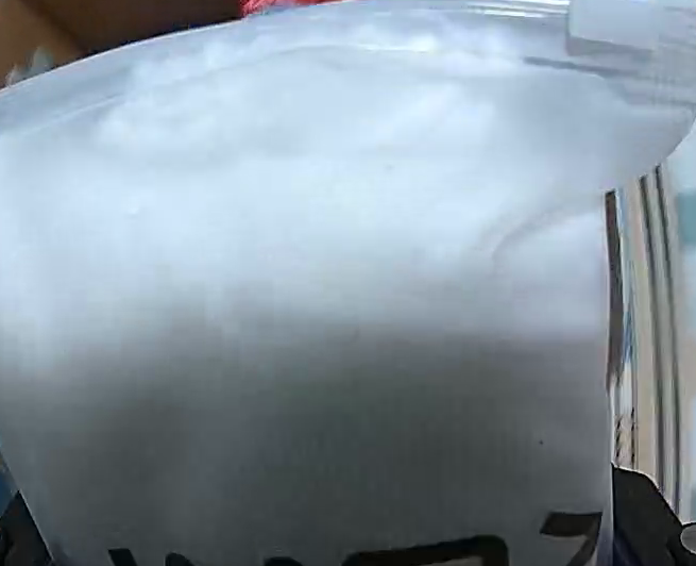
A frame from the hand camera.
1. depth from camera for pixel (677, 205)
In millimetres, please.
295
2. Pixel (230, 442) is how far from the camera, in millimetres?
73
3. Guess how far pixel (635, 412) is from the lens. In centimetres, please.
28.6
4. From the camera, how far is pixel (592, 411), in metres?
0.070
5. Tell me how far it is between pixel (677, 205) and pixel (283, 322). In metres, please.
0.286
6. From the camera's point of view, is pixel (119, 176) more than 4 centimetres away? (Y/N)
Y
